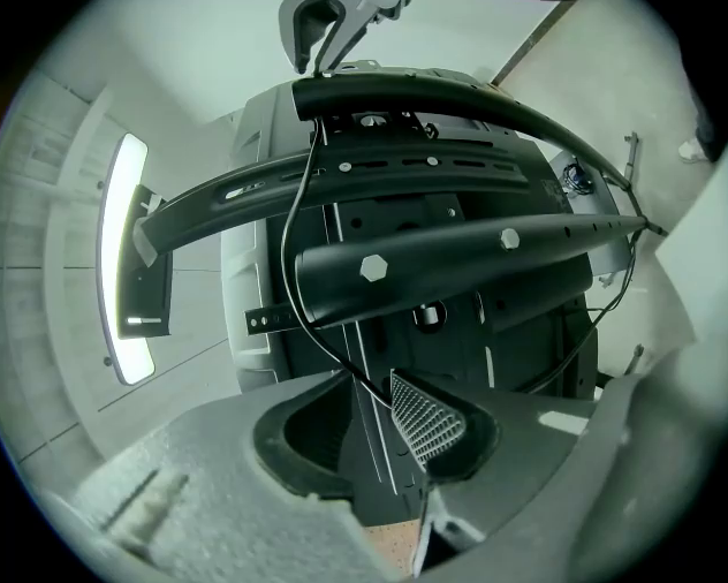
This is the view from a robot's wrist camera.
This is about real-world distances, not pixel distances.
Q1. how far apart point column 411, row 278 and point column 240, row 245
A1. 11.5 in

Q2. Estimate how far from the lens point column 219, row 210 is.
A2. 5.2 in

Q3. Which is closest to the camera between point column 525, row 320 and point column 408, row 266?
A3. Point column 408, row 266

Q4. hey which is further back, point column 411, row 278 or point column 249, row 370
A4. Point column 249, row 370

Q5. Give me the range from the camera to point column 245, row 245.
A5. 9.7 in

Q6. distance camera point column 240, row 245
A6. 9.9 in

